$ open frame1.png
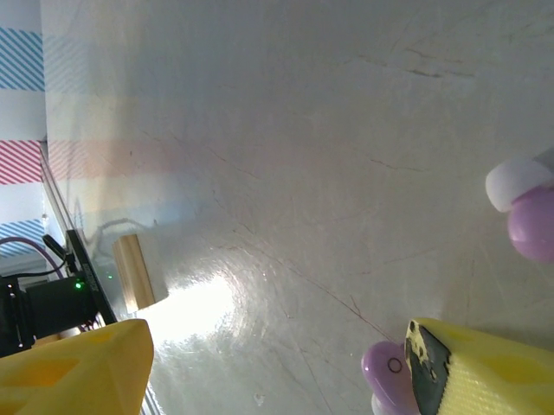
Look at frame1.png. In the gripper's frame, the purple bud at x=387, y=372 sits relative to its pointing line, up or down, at 0.015 metres down.
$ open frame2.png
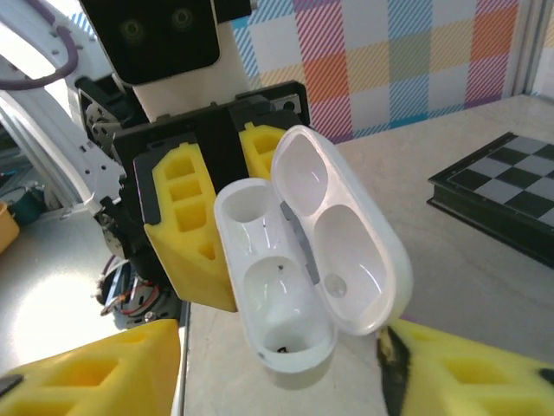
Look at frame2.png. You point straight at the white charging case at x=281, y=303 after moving 0.001 metres right and 0.014 metres up.
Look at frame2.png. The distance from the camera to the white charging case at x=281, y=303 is 0.085 metres.
